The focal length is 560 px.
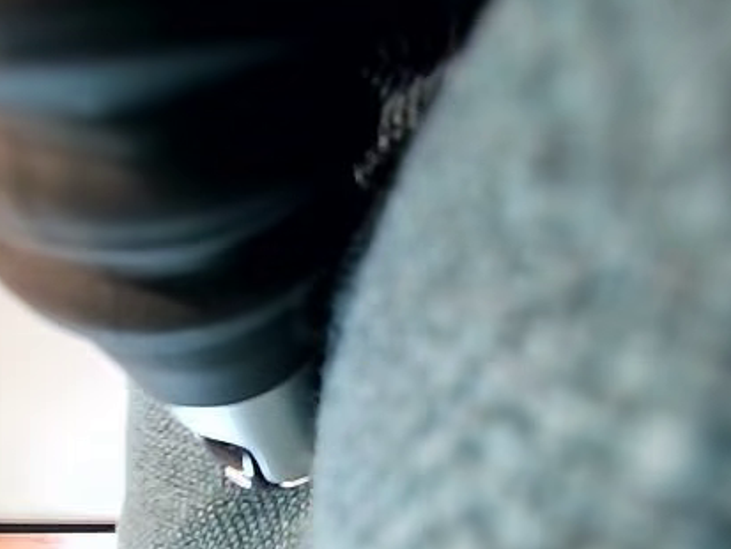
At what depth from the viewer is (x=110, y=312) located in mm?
66

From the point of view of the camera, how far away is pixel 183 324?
0.218ft

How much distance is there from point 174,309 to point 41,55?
0.027 metres

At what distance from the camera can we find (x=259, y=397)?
7.7cm

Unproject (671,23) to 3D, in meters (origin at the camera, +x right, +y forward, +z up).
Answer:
(0.021, 0.040, 0.017)

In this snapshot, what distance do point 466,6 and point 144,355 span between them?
0.051m

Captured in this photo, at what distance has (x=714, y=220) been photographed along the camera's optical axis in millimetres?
37

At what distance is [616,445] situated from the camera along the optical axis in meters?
0.040

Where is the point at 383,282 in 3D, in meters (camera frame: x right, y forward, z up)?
(0.002, 0.064, -0.001)

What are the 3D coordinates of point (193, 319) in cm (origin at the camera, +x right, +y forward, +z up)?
(-2.0, 6.6, -0.5)

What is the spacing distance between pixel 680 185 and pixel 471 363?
0.022 metres

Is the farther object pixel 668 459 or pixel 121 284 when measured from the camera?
pixel 121 284

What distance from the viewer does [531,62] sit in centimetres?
4.9

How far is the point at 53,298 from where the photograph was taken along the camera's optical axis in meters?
0.065

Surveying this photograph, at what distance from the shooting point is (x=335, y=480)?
2.47 inches

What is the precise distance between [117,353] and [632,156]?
60 millimetres

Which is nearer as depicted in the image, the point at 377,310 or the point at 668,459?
the point at 668,459

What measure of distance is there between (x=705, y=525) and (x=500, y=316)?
2.3 cm

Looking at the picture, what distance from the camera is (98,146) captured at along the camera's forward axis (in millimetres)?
54
